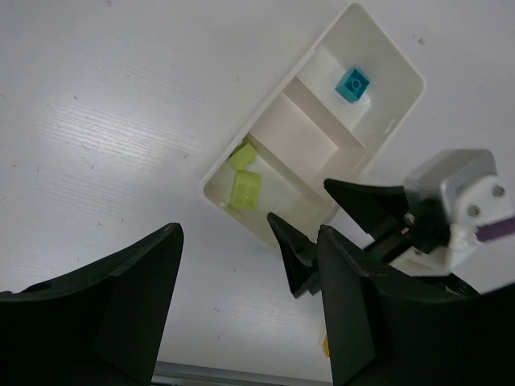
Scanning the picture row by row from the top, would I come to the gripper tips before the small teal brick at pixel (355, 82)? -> No.
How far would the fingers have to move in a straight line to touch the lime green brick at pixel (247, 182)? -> It measures 25.2 cm.
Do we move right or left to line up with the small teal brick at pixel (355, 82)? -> Easy: right.
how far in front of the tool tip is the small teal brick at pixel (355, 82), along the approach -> Looks like 31.8 cm.
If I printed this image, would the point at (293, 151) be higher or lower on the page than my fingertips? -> In the image, the point at (293, 151) appears higher than the fingertips.
